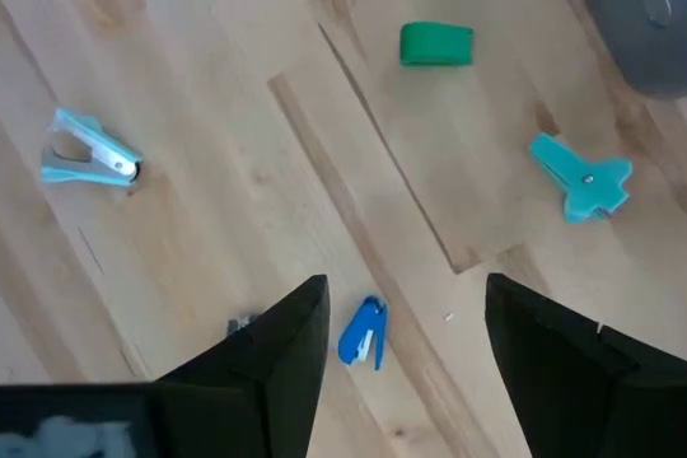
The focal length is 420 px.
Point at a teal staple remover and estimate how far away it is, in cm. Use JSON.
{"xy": [589, 182], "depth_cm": 19.3}
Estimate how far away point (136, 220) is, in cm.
27.3
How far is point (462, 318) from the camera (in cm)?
24.7
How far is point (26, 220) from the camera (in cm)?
28.8
